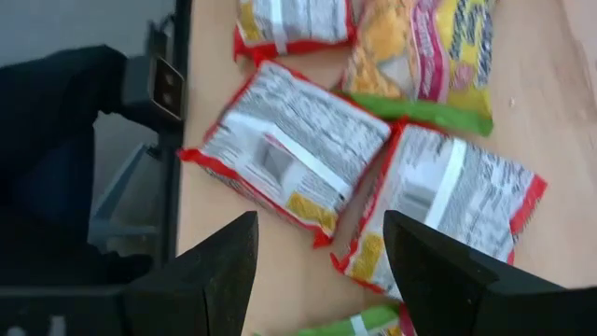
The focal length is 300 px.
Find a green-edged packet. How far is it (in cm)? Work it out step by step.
Position in the image: (452, 118)
Edge pixels: (354, 101), (492, 125)
Apparent span = √((492 - 354)² + (125 - 101)²) = 140 px
Real span ≈ 9.7 cm
Distance = focal length · real span / apparent span = 300 · 9.7 / 140 = 20.8 cm
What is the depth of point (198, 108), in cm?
28.0
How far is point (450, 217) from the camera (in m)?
0.19
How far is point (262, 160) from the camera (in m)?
0.21
